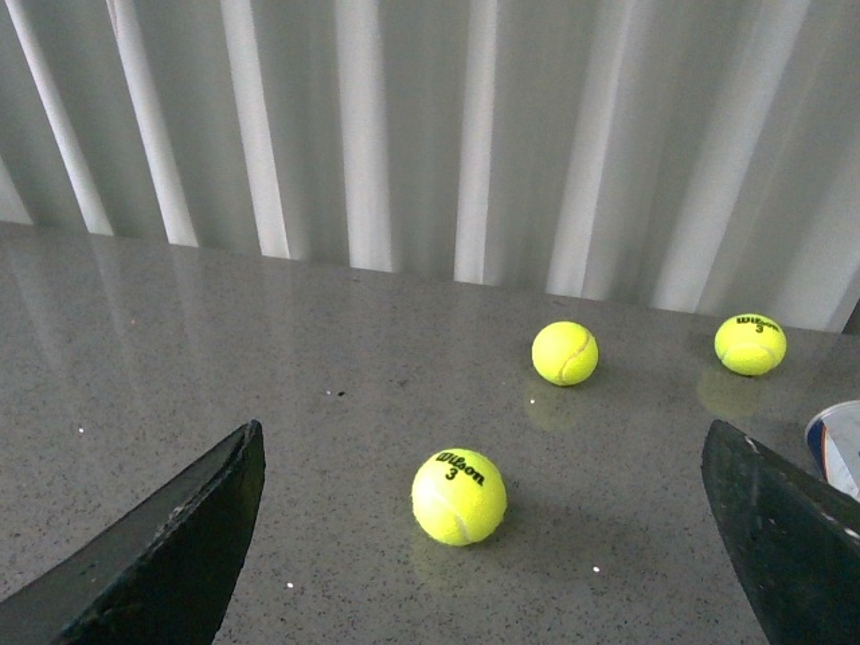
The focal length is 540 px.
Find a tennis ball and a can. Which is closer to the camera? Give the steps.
Tennis ball: at (458, 487), depth ≈ 36.1 cm
Can: at (835, 429), depth ≈ 39.9 cm
Depths: 36.1 < 39.9
Closer: tennis ball
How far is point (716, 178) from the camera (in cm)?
61.7
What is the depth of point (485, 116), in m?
0.631
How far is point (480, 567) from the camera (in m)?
0.373
